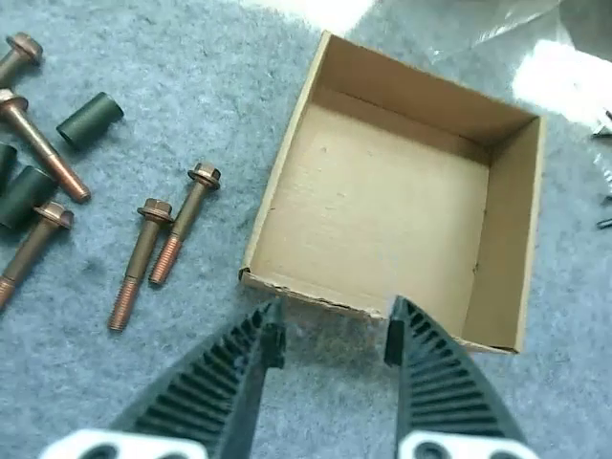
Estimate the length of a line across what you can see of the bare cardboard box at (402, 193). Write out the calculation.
True size ≈ 15.0 cm
Edges: (278, 155), (536, 235)
Size in the image = √((536 − 278)² + (235 − 155)²) = 270 px
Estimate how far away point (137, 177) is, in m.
0.255
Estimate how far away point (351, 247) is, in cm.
27.1
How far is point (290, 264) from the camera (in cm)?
26.1
